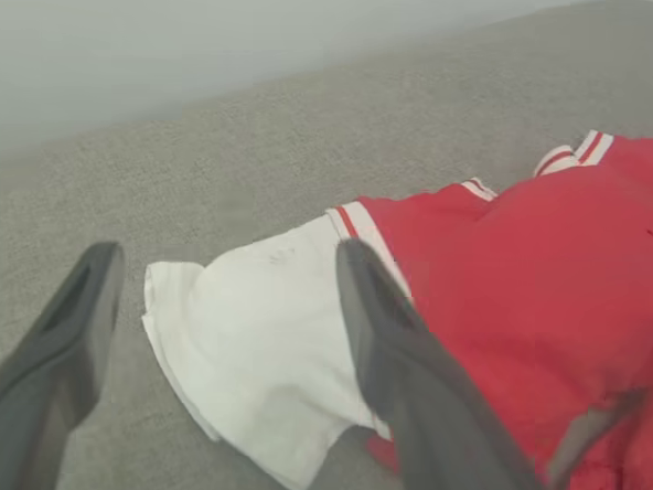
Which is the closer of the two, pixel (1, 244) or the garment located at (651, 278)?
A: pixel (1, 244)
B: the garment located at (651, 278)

B

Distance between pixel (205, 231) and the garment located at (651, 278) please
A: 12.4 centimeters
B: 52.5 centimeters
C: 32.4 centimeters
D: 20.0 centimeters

D

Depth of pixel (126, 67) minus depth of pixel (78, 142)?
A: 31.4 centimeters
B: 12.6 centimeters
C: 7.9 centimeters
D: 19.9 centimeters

B

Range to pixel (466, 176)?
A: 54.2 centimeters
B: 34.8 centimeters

B

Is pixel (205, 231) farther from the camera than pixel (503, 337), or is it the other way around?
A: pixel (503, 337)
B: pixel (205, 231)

B

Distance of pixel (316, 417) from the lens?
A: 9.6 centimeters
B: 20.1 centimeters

B

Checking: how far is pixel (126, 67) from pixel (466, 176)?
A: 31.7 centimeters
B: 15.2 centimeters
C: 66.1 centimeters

A

